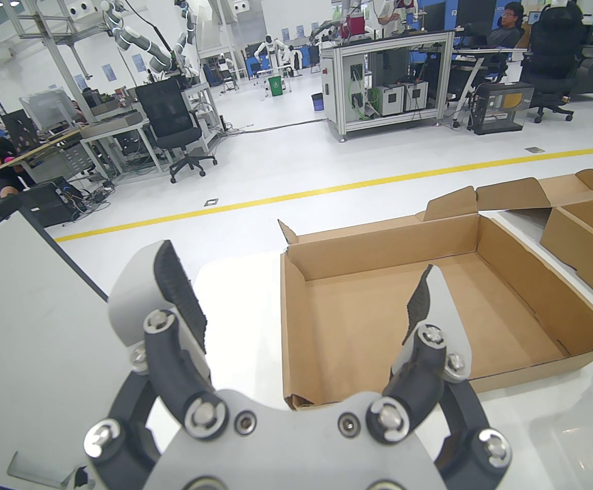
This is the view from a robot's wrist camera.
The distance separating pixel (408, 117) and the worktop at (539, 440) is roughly 3.32 m.
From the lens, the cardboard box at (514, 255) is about 0.32 m away.
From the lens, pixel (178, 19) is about 3.51 m away.
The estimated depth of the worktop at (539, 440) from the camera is 0.20 m.
